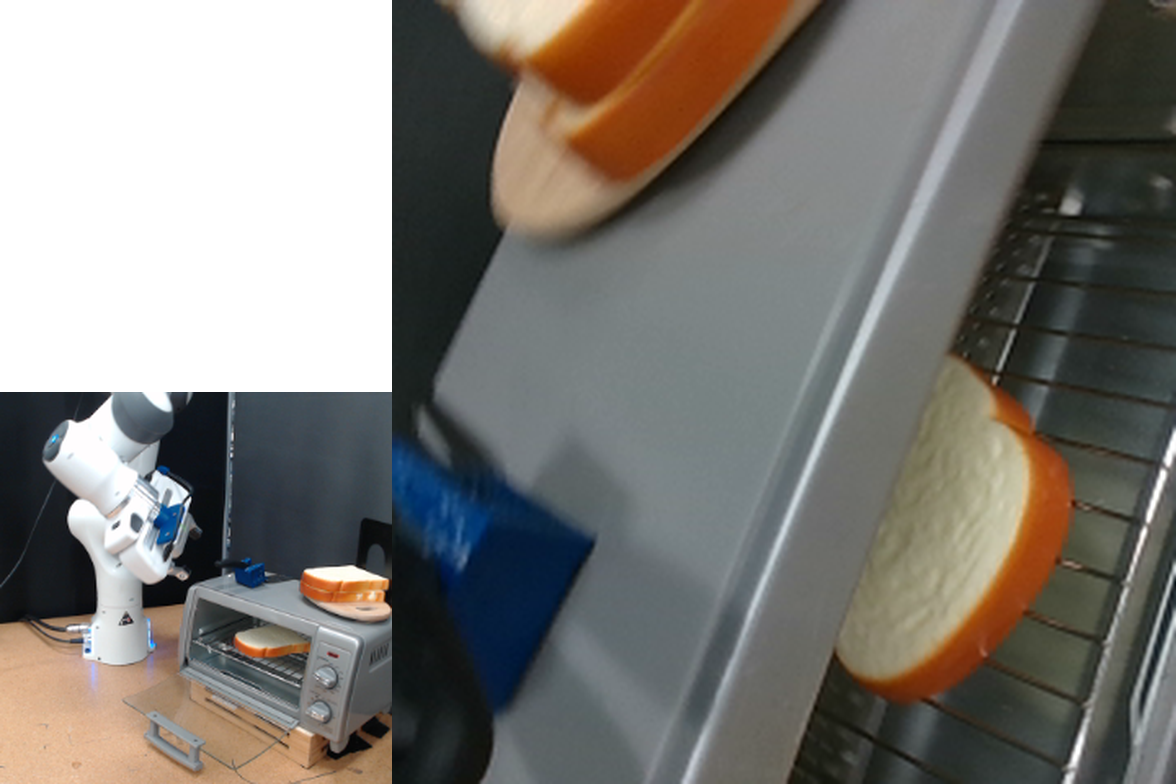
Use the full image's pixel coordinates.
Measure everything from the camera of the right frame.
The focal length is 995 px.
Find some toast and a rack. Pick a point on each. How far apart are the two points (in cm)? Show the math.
Toast: pixel (961, 524), depth: about 30.3 cm
Rack: pixel (1141, 393), depth: about 38.3 cm
Offset across the image: about 8.7 cm
Depth offset = 38.3 - 30.3 = 8.0 cm
Distance = sqrt(offset across the image^2 + depth offset^2) = sqrt(8.7^2 + 8.0^2) = 11.8 cm
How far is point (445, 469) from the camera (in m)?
0.247
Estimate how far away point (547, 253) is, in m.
0.334
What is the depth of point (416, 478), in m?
0.238
